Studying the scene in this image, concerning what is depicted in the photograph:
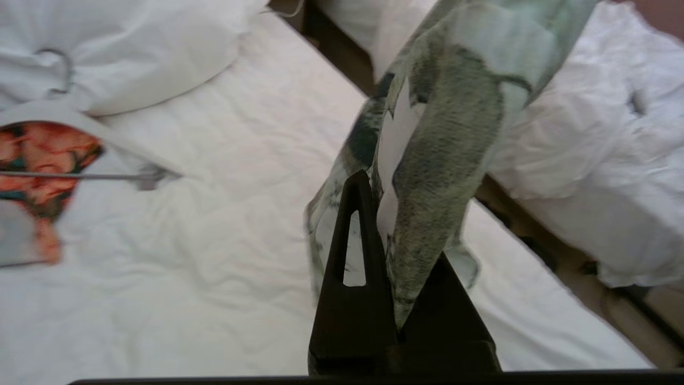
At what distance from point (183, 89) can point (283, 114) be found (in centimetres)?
23.0

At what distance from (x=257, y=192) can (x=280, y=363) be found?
0.314 meters

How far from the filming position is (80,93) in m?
0.642

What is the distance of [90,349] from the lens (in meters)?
0.477

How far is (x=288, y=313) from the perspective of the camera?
1.793 ft

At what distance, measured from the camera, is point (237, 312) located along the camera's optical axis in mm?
536

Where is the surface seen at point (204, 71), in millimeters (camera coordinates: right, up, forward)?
(-319, 297, 804)

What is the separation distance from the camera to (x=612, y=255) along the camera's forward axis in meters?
1.023

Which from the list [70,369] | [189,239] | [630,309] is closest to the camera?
[70,369]

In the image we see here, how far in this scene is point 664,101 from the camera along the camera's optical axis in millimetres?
1031

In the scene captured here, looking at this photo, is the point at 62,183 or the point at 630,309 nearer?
the point at 62,183

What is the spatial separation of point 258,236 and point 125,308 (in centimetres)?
22.6

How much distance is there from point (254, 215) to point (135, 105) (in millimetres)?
360

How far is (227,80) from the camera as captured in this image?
2.795 feet

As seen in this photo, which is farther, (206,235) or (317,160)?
(317,160)

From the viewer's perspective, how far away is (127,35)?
2.144 feet

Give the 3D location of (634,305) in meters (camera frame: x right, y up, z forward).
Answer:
(1.089, -0.396, 1.278)

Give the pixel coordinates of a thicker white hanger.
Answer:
(64, 107)
